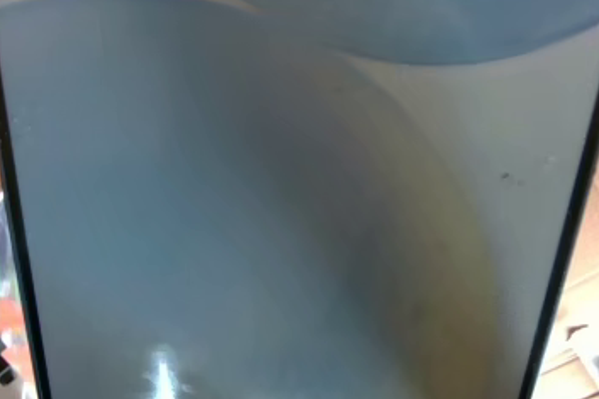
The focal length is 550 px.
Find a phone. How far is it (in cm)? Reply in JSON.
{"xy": [299, 119], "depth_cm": 6.9}
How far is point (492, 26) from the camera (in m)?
0.07
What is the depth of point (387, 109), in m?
0.07
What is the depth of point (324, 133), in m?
0.07
